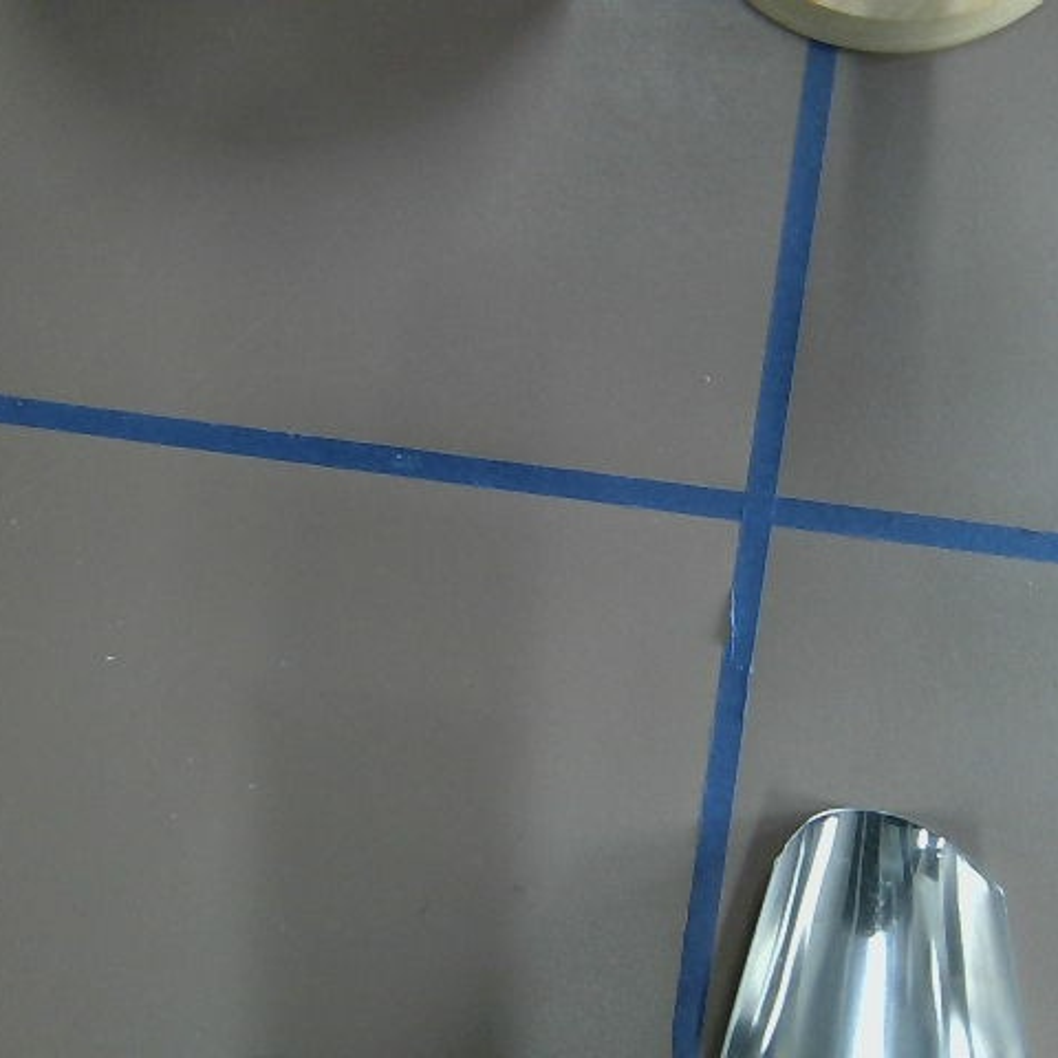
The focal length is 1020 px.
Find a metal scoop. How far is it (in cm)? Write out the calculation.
Position in the image: (867, 937)
Opposite edges: (752, 933), (1010, 933)
Size in the image = 1010 - 752 = 258 px
Actual size ≈ 8.2 cm
Depth = focal length · actual size / size in the image = 1020 · 8.2 / 258 = 32.4 cm
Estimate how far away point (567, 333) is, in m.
0.35
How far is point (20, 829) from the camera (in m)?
0.36
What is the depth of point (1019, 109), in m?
0.34
